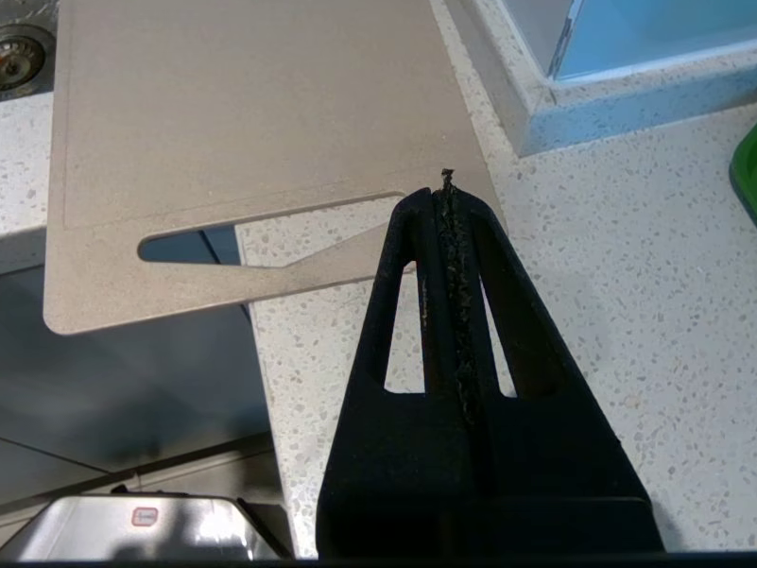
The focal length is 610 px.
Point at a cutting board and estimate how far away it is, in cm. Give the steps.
Location: (260, 101)
Opposite edges: (54, 110), (466, 110)
Apparent size = 466 - 54 = 412 px
Real size ~ 24.9 cm
Distance = focal length * real size / apparent size = 610 * 24.9 / 412 = 36.9 cm
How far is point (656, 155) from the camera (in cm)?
35.6
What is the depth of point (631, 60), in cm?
32.4
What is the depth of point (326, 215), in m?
0.338
